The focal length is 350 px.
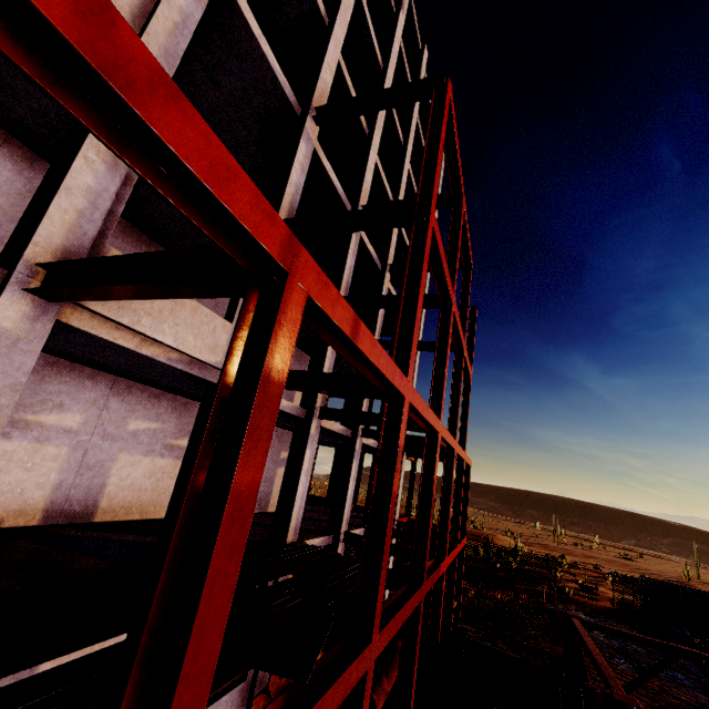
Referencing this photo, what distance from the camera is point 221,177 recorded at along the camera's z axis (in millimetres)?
2139

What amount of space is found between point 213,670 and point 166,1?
9.06 m

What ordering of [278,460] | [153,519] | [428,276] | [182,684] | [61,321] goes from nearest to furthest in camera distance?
[182,684] → [61,321] → [153,519] → [278,460] → [428,276]

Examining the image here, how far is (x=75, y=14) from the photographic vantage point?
4.62ft

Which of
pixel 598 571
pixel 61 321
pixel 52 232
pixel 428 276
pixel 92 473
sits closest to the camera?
pixel 52 232

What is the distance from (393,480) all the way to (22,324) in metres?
5.55

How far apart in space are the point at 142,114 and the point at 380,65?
18724mm

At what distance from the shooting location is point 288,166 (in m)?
9.59

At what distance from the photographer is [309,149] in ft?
33.7

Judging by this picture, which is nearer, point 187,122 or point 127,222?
point 187,122

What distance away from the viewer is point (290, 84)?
13.5m

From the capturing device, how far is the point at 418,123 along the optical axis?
22.5 m

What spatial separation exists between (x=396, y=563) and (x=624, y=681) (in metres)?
15.3

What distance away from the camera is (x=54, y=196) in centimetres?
464

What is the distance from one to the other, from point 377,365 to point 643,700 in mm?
18979

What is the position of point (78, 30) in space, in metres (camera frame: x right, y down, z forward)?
(-1.11, -1.30, 1.42)

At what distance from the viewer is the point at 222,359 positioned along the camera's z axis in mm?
7691

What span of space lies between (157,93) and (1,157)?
8.78 m

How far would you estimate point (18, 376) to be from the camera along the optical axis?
14.3 feet

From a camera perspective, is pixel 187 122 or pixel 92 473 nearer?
pixel 187 122

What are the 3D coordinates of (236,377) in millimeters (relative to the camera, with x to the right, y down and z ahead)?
(-944, 182, 2838)

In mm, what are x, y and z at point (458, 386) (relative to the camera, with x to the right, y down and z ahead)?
(4139, 1261, 14164)

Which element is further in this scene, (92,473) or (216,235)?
(92,473)
